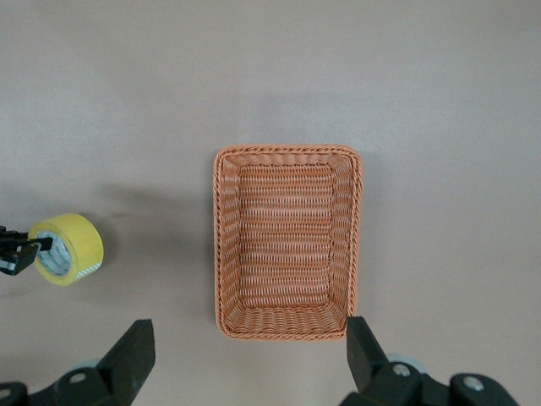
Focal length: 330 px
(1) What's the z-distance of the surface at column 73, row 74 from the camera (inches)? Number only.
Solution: 23
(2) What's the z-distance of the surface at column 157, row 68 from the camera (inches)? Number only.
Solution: 23
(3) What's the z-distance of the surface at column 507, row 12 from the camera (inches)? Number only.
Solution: 22
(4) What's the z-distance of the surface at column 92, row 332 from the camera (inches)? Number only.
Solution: 26
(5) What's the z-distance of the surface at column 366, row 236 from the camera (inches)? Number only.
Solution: 24
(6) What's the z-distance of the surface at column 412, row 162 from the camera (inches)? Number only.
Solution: 23
